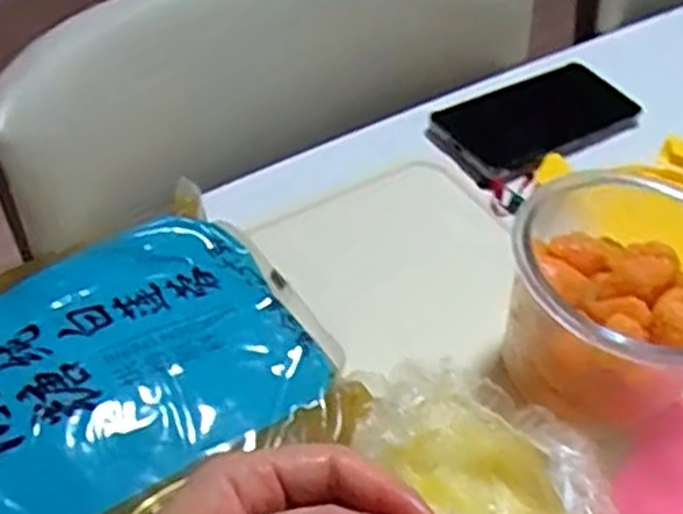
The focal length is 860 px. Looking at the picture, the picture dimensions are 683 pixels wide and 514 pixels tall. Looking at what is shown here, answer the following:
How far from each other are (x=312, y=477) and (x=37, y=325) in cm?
18.4

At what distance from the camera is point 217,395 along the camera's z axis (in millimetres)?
418

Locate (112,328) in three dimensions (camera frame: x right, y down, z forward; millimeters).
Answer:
(-113, 35, 420)

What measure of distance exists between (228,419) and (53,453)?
0.268 ft

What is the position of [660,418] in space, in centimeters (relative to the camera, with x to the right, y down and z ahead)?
(17.4, 8.8, 47.3)

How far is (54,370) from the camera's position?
39.7 centimetres

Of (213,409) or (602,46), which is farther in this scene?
(602,46)

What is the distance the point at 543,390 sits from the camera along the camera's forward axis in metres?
0.476

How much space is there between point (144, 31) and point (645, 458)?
0.444 metres

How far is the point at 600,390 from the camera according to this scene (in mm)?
452

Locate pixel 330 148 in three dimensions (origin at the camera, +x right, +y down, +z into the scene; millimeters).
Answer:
(-8, -79, 630)

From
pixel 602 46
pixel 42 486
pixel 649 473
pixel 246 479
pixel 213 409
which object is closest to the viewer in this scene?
pixel 246 479

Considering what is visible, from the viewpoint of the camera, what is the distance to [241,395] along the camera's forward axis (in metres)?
0.421

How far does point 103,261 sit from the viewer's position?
1.508 ft

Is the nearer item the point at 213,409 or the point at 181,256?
the point at 213,409

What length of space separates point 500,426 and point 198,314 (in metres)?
0.163

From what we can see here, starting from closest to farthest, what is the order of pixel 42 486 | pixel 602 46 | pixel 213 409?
pixel 42 486 < pixel 213 409 < pixel 602 46

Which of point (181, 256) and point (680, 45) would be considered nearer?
point (181, 256)

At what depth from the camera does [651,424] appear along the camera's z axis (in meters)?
0.470

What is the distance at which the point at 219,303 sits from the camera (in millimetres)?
453

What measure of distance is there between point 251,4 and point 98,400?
381 mm

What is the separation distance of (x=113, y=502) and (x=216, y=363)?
3.42 inches

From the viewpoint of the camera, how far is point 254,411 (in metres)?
0.411
